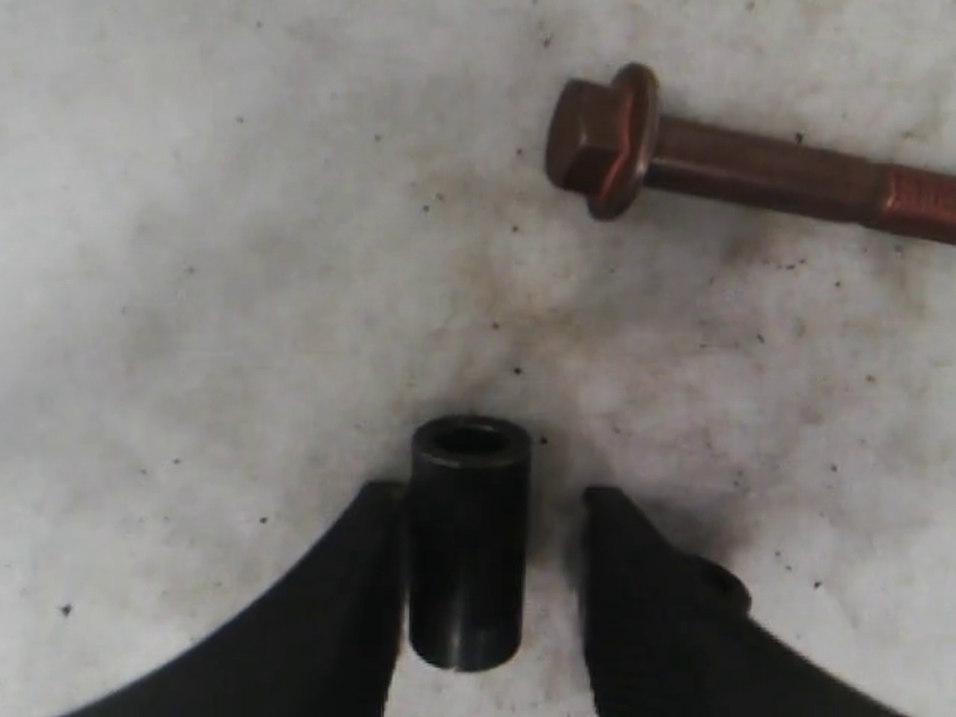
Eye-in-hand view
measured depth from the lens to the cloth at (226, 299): 11 cm
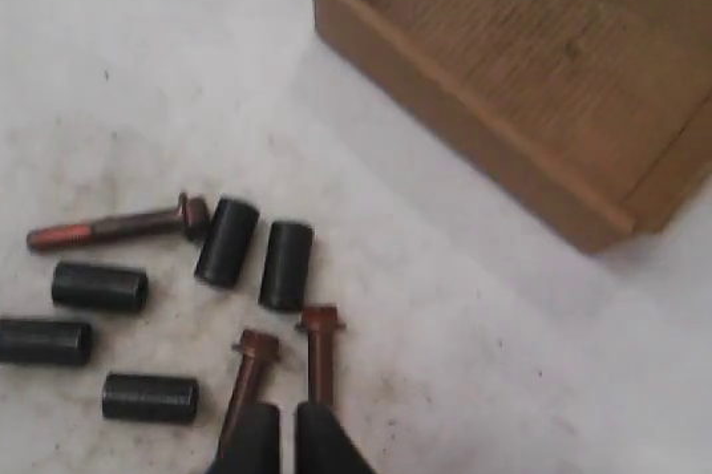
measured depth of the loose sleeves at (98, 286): 25 cm
